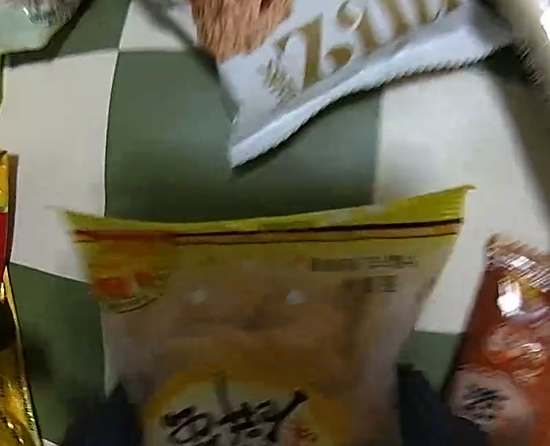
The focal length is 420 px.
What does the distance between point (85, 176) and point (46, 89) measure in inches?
1.56

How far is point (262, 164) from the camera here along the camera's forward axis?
4.75 inches

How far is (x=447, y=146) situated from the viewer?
4.42 inches

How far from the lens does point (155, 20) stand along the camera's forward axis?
0.420ft

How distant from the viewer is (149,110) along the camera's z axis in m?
0.127

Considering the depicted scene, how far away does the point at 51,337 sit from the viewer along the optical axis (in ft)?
0.428

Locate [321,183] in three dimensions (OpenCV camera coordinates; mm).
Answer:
(13, -11, 118)

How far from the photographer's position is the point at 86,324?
128 millimetres

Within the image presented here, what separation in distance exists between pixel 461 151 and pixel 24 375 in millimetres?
162

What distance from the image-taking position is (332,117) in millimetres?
118

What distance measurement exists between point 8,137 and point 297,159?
0.108m

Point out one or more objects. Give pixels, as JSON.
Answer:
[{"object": "yellow bread bag", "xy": [268, 349]}]

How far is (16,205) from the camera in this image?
0.133 m

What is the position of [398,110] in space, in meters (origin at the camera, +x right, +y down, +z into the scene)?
(0.035, -0.032, 0.115)

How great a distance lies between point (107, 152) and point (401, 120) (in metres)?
0.090
